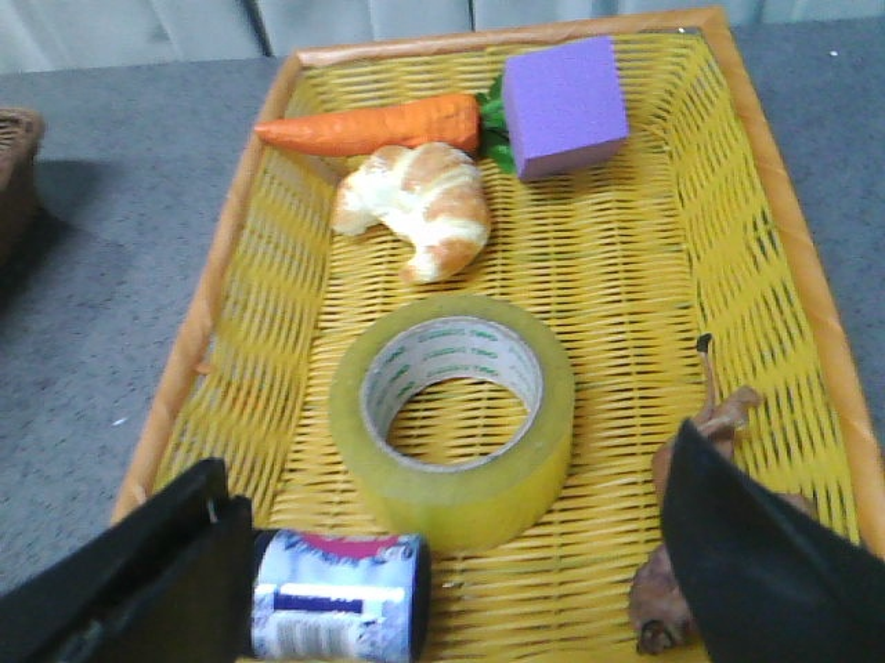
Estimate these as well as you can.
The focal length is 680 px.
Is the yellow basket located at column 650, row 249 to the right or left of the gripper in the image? Right.
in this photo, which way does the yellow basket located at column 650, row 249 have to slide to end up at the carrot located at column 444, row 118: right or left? Left.
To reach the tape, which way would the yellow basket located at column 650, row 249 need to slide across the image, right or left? Left.
